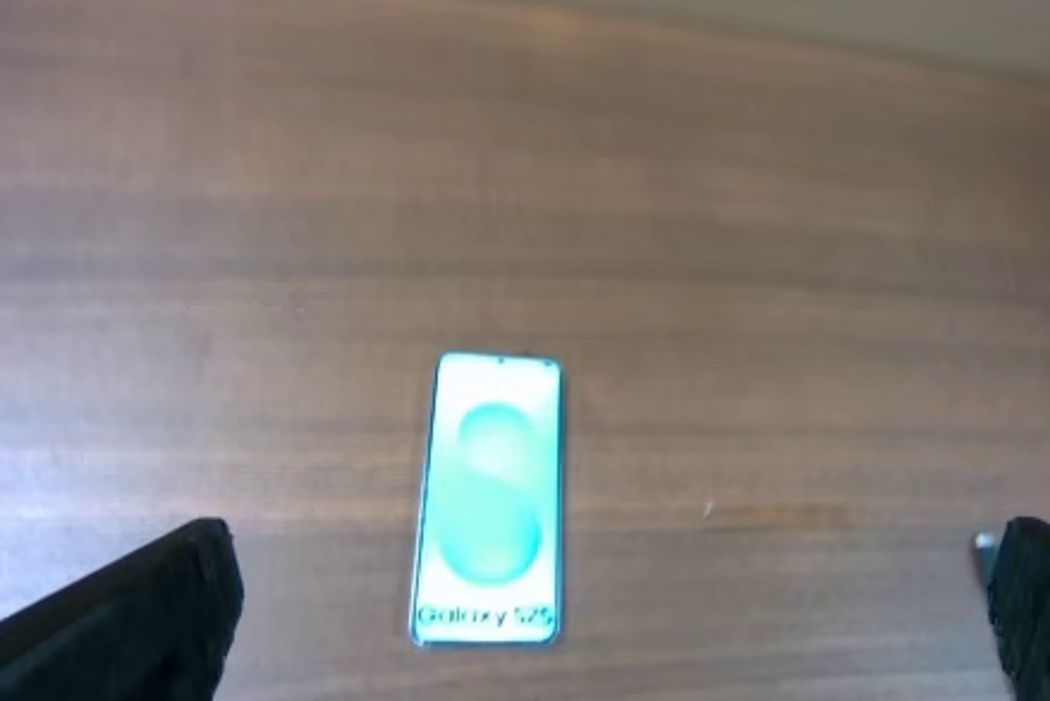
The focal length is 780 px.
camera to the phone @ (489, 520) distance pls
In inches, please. Somewhere near 15.2 in.
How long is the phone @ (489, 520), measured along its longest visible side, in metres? Around 0.144 m, longest side.
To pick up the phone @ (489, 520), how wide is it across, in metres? 0.069 m wide.
